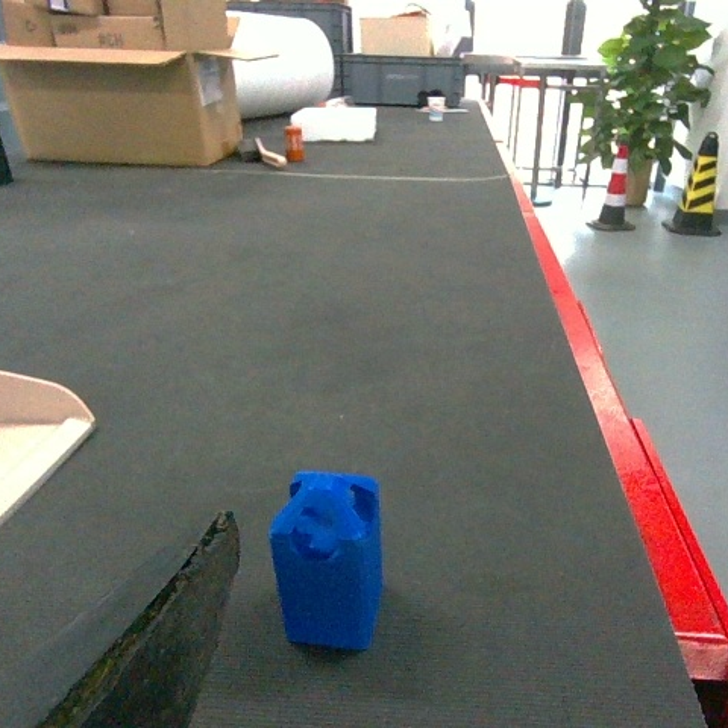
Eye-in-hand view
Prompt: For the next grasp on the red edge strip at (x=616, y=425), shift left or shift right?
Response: Right.

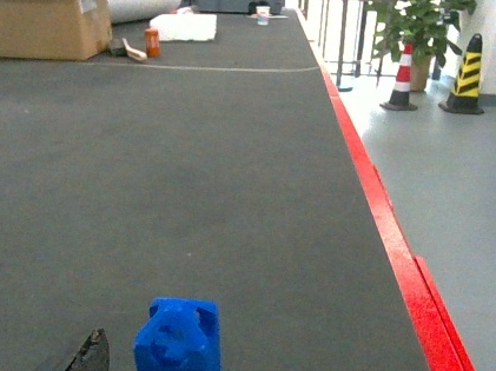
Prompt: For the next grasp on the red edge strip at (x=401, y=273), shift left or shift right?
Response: Right.

